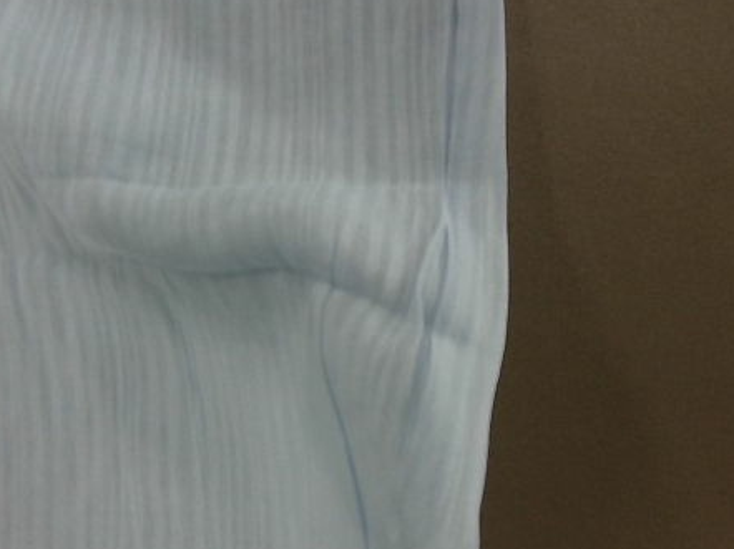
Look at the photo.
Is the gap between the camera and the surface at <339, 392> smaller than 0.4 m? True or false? True
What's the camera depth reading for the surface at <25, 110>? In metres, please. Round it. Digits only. 0.21
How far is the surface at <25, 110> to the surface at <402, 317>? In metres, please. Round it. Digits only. 0.12
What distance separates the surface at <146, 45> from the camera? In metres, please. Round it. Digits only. 0.21
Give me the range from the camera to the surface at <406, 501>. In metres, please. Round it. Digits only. 0.18
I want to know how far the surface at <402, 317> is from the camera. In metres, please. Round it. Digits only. 0.19
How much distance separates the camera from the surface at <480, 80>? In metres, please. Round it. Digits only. 0.19
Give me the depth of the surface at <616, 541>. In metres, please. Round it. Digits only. 0.20
